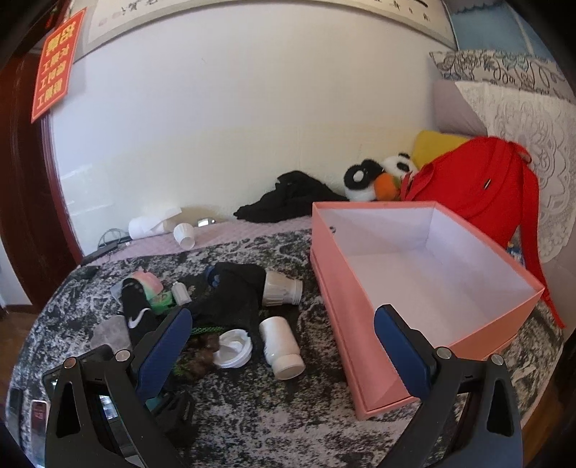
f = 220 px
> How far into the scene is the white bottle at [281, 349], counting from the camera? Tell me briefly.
The depth of the white bottle at [281, 349] is 0.246 metres.
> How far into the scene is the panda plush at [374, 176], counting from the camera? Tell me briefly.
The depth of the panda plush at [374, 176] is 0.603 metres.
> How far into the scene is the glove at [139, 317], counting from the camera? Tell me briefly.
The depth of the glove at [139, 317] is 0.265 metres.
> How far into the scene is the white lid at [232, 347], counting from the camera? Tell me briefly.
The depth of the white lid at [232, 347] is 0.260 metres.
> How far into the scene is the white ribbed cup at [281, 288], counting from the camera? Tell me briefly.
The depth of the white ribbed cup at [281, 288] is 0.344 metres.
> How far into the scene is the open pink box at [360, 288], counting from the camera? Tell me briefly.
The depth of the open pink box at [360, 288] is 0.202 metres.
